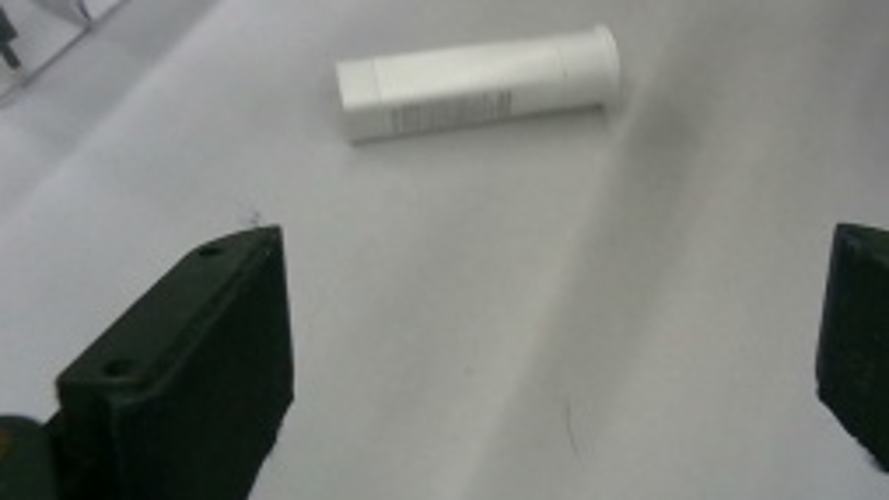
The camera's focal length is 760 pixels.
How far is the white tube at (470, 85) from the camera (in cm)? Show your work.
Real size ~ 8.7 cm
Opposite edges: (342, 103), (616, 65)
Size in the image = sqrt((616 - 342)**2 + (103 - 65)**2) = 277 px
Distance from the camera = focal length * real size / size in the image = 760 * 8.7 / 277 = 23.9 cm
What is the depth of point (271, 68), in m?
0.257
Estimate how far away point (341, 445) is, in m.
0.199
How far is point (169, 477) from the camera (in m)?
0.068
